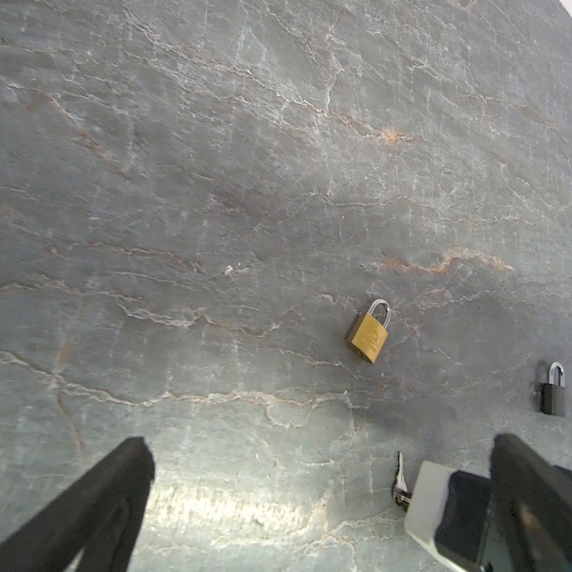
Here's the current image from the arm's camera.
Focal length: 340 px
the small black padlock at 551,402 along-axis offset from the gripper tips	181 millimeters.
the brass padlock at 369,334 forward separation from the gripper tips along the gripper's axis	130 millimeters.
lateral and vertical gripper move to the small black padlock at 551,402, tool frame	Right by 240 millimeters / down by 179 millimeters.
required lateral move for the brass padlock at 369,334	Right.
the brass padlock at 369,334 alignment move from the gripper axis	Right by 42 millimeters / down by 61 millimeters.
